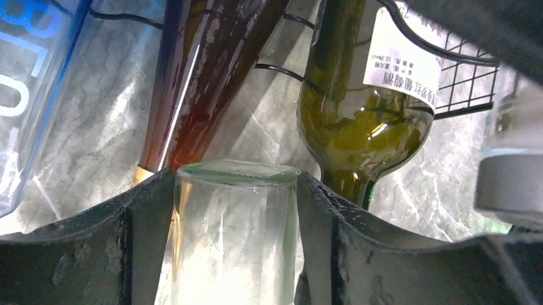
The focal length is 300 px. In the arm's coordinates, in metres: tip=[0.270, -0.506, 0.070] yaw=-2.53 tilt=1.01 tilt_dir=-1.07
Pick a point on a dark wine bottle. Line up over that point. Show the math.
Dark wine bottle: pixel (366, 104)
Spot straight below the gripper: (235, 175)
Offset right in the image ≈ 0.060 m
Offset up in the image ≈ 0.035 m
Image right, in the arm's axes = (cos(yaw), sin(yaw)) = (cos(-2.53), sin(-2.53)) = (-0.819, -0.574)
Image up, in the arm's axes = (-sin(yaw), cos(yaw)) = (0.574, -0.819)
Move = offset right × image right + offset up × image up = 0.060 × (-0.819, -0.574) + 0.035 × (0.574, -0.819) = (-0.029, -0.063) m
Goal = tip + move = (0.270, -0.506) + (-0.029, -0.063) = (0.241, -0.569) m
Length of the move = √((-0.029)² + (-0.063)²) = 0.069 m
Lined up before the move (within 0.02 m)? 0.069 ≥ 0.02, so no
